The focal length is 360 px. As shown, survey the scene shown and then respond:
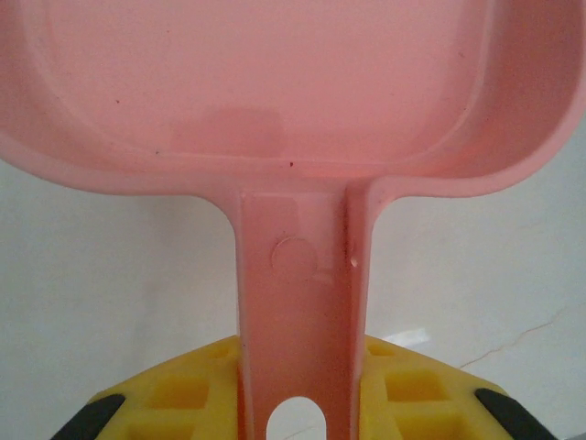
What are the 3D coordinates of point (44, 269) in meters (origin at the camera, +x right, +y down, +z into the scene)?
(-0.115, 0.023, 0.164)

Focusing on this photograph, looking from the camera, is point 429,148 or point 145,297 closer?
point 429,148

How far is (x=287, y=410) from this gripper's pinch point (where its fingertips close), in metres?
0.118

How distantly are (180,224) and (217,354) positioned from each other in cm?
11.0

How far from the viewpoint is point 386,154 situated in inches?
4.29

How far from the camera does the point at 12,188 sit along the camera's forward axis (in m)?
0.162

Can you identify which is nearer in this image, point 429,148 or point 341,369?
point 341,369

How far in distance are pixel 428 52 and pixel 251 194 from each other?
78 mm

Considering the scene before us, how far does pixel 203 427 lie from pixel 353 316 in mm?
34

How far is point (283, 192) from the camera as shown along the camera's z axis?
2.73 inches

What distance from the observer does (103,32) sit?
9.3 centimetres

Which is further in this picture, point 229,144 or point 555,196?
point 555,196

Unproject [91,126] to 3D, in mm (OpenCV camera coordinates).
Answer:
(-53, -24, 93)

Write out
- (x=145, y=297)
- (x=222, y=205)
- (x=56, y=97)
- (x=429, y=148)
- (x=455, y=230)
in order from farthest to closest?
(x=455, y=230)
(x=145, y=297)
(x=429, y=148)
(x=56, y=97)
(x=222, y=205)

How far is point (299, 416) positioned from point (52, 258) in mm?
147

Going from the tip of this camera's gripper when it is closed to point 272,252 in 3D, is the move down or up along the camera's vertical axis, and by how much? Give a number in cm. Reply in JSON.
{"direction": "up", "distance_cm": 2.8}

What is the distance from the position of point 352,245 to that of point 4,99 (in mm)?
78

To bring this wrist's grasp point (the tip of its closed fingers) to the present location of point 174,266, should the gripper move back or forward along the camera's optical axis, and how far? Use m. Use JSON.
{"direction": "forward", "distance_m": 0.086}

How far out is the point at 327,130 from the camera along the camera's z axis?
0.347 feet

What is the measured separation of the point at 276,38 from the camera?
101 mm

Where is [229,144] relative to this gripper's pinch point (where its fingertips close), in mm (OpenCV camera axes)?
(-19, -56, 6)

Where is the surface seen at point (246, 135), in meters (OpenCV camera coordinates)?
(-0.013, -0.024, 0.101)

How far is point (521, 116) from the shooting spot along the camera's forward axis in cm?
9.5

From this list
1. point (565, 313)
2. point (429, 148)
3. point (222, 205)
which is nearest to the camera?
point (222, 205)

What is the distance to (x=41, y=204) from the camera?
16.5 cm

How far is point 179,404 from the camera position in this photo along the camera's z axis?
0.073 metres
